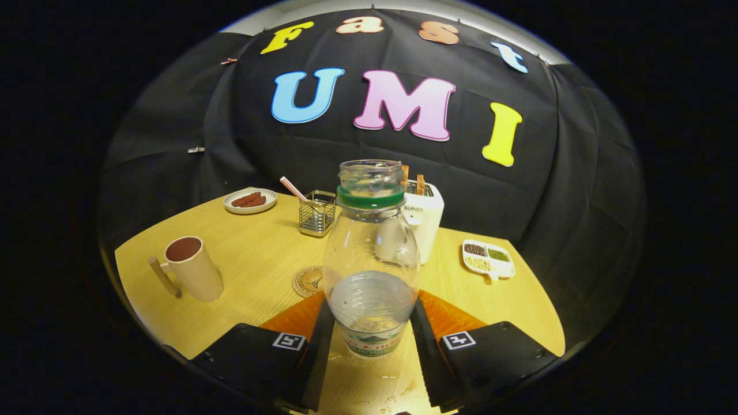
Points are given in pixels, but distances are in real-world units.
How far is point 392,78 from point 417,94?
12.3 cm

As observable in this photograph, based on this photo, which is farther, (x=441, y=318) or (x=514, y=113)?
(x=514, y=113)

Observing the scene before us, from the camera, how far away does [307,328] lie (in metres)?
0.08

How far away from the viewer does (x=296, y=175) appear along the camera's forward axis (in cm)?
73.3

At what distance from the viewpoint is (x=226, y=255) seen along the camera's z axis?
31.7 cm

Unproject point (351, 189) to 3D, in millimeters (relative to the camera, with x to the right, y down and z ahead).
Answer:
(-10, -13, 84)

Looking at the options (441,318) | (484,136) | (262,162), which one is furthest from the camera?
(262,162)

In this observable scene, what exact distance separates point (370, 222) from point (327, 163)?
2.164ft

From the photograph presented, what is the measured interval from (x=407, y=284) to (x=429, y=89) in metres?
0.74

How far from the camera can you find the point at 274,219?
51.8cm

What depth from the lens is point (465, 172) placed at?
0.63 m

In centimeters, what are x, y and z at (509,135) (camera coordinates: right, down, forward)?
(54.2, -36.8, 54.4)

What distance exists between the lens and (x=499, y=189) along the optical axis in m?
0.64

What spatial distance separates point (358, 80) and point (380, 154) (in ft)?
1.21

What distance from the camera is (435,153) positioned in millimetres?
612

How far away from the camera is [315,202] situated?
0.45m

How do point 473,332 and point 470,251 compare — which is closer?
point 473,332

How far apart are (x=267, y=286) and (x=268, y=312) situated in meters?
0.07

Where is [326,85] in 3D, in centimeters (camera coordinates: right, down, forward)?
(-18.9, -58.5, 55.5)

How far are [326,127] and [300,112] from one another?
15.3 centimetres

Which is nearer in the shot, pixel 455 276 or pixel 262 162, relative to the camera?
pixel 455 276

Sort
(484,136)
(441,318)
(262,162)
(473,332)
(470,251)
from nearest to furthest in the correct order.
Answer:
(473,332) → (441,318) → (470,251) → (484,136) → (262,162)

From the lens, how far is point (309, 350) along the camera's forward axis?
2.49 inches
